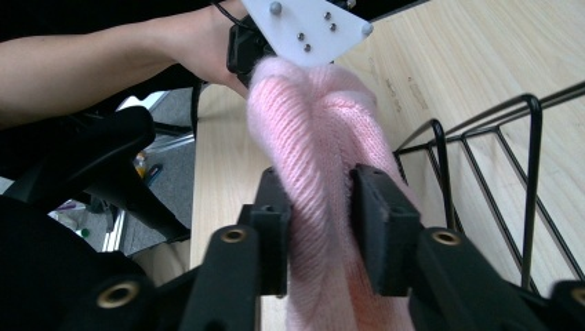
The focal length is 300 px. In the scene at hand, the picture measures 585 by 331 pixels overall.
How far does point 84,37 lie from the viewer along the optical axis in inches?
11.63

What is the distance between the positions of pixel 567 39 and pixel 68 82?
519mm

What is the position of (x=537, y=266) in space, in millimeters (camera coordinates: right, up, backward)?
(185, -77, -225)

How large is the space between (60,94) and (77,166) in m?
0.105

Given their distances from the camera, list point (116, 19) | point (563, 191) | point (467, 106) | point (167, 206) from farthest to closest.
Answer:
1. point (167, 206)
2. point (116, 19)
3. point (467, 106)
4. point (563, 191)

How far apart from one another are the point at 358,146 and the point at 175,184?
1.285m

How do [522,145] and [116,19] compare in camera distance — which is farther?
[116,19]

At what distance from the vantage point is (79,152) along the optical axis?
0.401 meters

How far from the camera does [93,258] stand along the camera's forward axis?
0.402 metres

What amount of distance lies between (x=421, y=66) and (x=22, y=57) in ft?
1.424

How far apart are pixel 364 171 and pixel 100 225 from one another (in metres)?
1.516

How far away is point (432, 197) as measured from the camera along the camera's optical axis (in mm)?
273

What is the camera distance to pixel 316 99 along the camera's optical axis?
13.4cm

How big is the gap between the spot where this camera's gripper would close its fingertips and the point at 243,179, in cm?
24.9

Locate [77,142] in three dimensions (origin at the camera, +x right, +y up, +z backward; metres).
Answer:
(-0.295, 0.031, -0.410)

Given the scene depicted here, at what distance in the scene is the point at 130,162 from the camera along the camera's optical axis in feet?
1.481

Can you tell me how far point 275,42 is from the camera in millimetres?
168

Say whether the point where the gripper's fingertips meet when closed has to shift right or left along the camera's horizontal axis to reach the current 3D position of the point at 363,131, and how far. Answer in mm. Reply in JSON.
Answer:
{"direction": "right", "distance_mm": 21}

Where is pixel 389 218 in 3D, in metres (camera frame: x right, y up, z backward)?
(0.025, -0.013, -0.076)

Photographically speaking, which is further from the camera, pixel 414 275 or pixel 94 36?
pixel 94 36

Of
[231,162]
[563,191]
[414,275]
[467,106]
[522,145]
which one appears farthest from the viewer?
[231,162]

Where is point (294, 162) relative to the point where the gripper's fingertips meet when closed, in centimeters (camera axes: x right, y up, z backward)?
(-0.8, 0.8, 2.0)

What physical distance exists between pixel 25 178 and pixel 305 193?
0.485 metres

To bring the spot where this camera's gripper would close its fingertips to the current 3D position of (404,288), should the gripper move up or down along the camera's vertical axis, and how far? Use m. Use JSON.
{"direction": "down", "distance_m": 0.027}

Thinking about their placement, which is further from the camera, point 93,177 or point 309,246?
point 93,177

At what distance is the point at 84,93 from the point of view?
0.326 meters

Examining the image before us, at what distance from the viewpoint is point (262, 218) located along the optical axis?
3.07 inches
